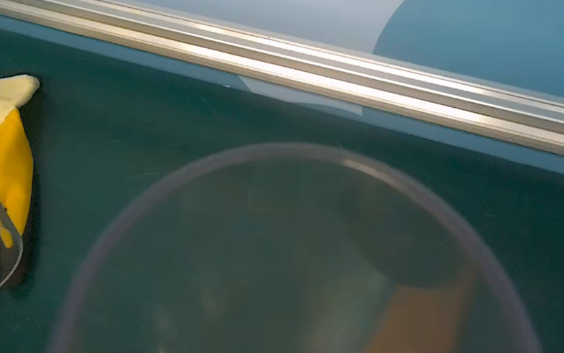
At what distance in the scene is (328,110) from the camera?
480 mm

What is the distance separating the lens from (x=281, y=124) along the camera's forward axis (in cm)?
46.9

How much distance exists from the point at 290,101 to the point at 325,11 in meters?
0.098

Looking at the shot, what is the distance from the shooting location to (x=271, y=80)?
1.397 ft

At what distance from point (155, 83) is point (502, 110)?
0.329 metres

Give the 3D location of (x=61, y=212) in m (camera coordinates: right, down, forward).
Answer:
(-0.176, 0.024, 0.391)

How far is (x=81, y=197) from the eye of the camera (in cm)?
40.1

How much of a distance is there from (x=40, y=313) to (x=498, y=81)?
398 millimetres

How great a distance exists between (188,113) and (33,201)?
153 mm

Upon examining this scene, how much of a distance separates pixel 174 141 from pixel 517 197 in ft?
1.005

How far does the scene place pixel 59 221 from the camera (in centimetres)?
38.6

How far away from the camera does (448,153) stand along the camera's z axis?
1.493ft

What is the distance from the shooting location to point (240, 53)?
1.390 feet

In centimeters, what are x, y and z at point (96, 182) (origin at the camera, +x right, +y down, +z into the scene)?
(-15.7, 0.1, 41.1)

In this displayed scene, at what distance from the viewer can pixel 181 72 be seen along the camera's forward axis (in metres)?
0.505

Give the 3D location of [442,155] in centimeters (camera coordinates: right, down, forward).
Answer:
(14.9, -2.2, 45.3)

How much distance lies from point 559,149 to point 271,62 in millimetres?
242

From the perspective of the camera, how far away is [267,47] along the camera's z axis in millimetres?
418
